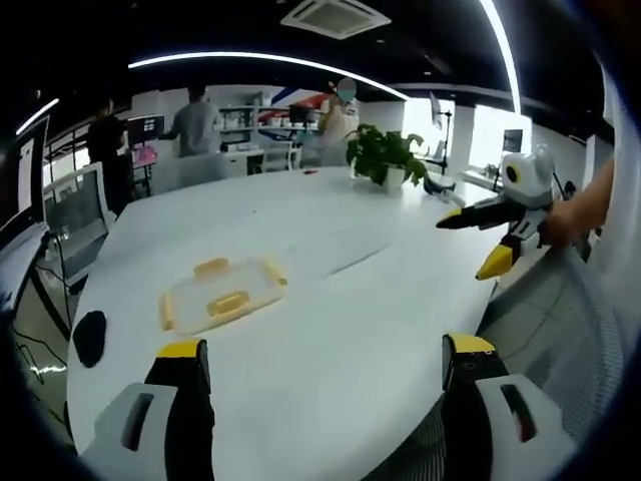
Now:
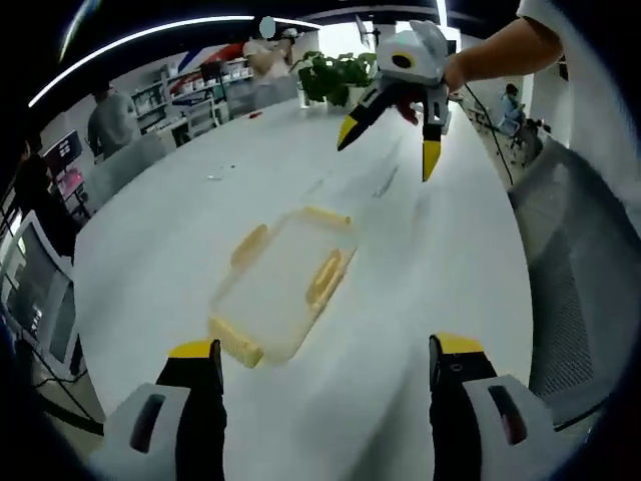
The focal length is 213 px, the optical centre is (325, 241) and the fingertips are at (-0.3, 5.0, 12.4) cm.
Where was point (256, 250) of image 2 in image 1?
[217, 272]
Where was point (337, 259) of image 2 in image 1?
[241, 297]
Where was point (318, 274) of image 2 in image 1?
[221, 299]
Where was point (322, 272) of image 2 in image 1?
[224, 299]
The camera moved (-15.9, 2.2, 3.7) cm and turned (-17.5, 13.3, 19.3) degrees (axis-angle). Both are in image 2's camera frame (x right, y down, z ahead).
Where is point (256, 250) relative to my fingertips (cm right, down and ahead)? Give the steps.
Match in image 1: (217, 272)
Lens distortion: too large to triangulate
Estimated depth ≈ 25.1 cm
Right of the camera ≈ -8.4 cm
Down from the camera ≈ 1.0 cm
From the fingertips = (right, down, depth) − fingertips = (-8.4, 1.0, 25.1) − (-0.3, 5.0, 12.4) = (-8.1, -4.0, 12.7) cm
Between the fingers? no
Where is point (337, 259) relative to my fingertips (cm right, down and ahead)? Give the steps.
Match in image 1: (241, 297)
Lens distortion: small
Without the rotation = (241, 297) rotated by (17.5, -13.3, -19.3) degrees = (199, 269)
Disparity in x = 199 − 337 = -138 px
Pixels from centre = 199 − 325 = -126 px
Depth = (focal length × move right − pixels from centre × move ahead) ÷ disparity = (213 × (-15.9) − (-126) × 3.7) ÷ (-138) = (-3386.7 − (-466.2)) ÷ (-138) = -2920.5 ÷ (-138) = 21.2 cm
Right of the camera = (x − centre x) × depth ÷ focal length = (337 − 325) × 21.2 ÷ 213 = 1.2 cm
Down from the camera = (y − centre y) × depth ÷ focal length = (259 − 241) × 21.2 ÷ 213 = 1.8 cm
From the fingertips = (right, down, depth) − fingertips = (1.2, 1.8, 21.2) − (-0.3, 5.0, 12.4) = (1.5, -3.2, 8.8) cm
Between the fingers? no
